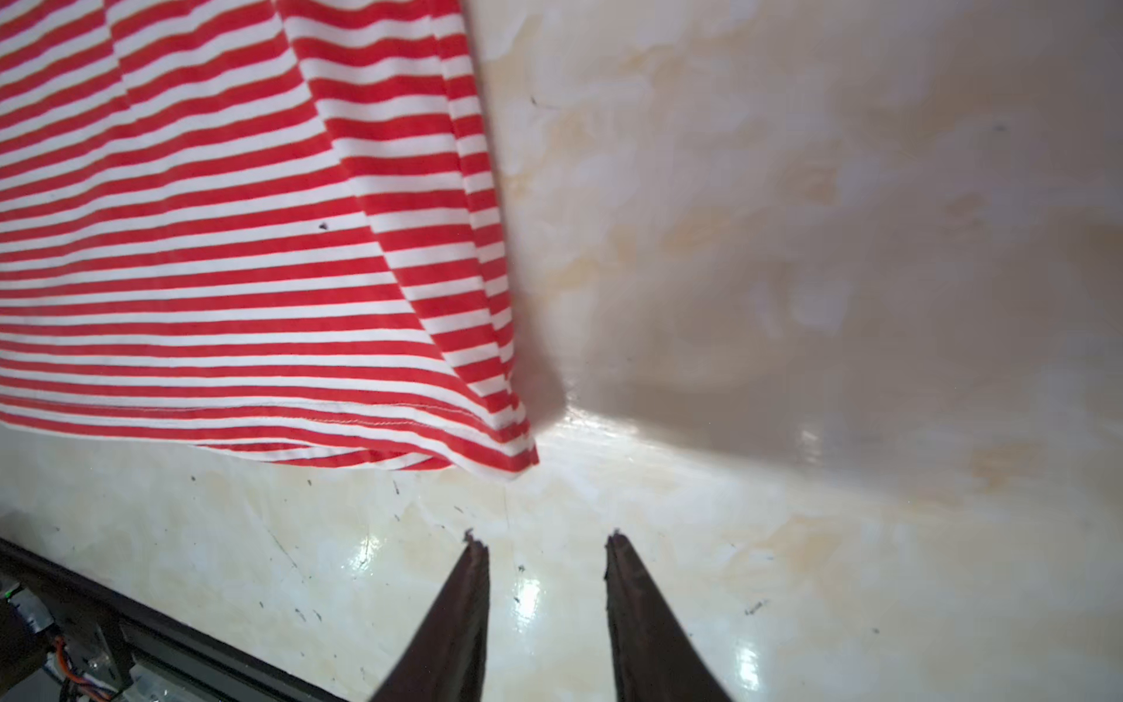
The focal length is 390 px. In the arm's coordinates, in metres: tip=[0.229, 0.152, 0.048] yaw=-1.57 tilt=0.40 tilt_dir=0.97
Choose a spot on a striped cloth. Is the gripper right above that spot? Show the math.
Striped cloth: at (255, 267)
Spot straight below the gripper: (593, 471)
Error right in the picture ≈ -0.129 m
Error up in the picture ≈ 0.062 m
Picture right, in the arm's axes = (cos(yaw), sin(yaw)) = (cos(-1.57), sin(-1.57)) = (0.001, -1.000)
Picture up, in the arm's axes = (-sin(yaw), cos(yaw)) = (1.000, 0.001)
Move = error right × picture right + error up × picture up = -0.129 × (0.001, -1.000) + 0.062 × (1.000, 0.001) = (0.062, 0.129) m
New position = tip + move = (0.229, 0.152) + (0.062, 0.129) = (0.291, 0.281) m
Distance to move = √(0.062² + 0.129²) = 0.143 m
Lined up (within 0.02 m)? 0.143 ≥ 0.02, so no
